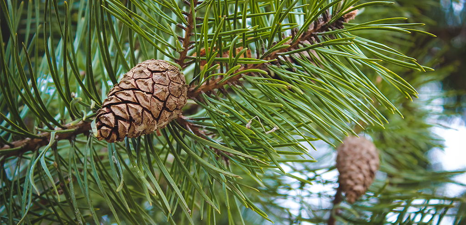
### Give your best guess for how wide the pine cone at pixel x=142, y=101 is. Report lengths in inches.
1.1

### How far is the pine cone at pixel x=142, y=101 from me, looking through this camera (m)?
0.144

